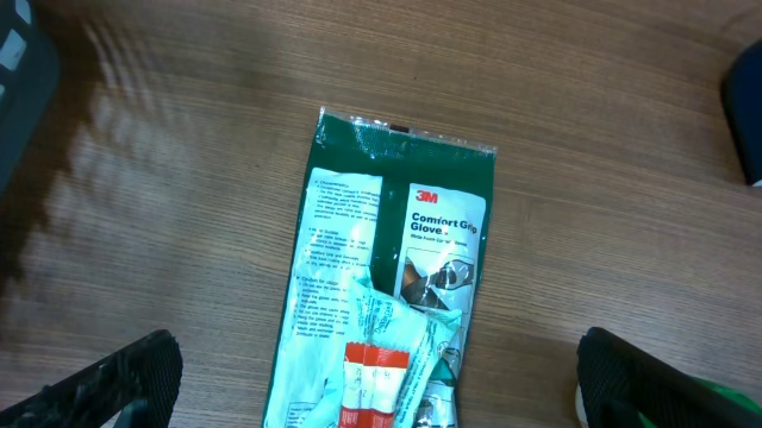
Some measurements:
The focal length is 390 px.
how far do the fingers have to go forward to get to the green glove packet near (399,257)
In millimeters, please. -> 156
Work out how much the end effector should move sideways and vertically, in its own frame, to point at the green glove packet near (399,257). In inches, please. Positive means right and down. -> (0.5, 2.8)
